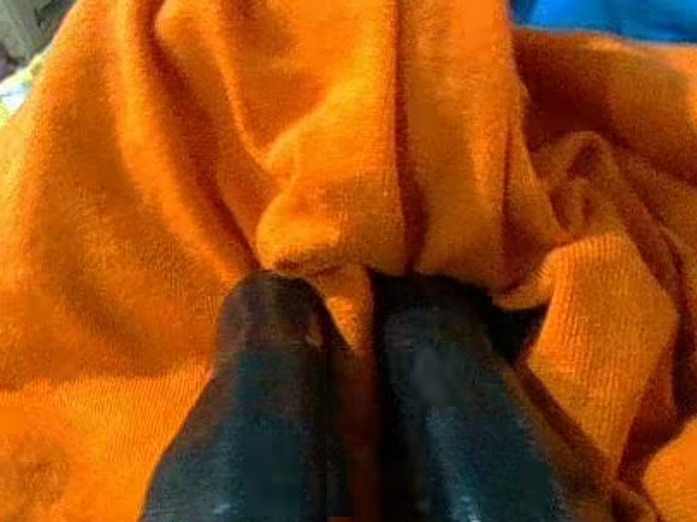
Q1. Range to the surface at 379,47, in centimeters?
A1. 7.9 cm

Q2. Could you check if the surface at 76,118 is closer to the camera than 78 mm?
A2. No

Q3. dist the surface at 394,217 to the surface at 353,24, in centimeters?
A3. 2.3 cm

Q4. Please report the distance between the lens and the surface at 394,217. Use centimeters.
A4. 8.0 cm

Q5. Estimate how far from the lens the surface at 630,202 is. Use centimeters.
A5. 9.2 cm

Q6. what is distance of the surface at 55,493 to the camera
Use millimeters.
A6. 98 mm

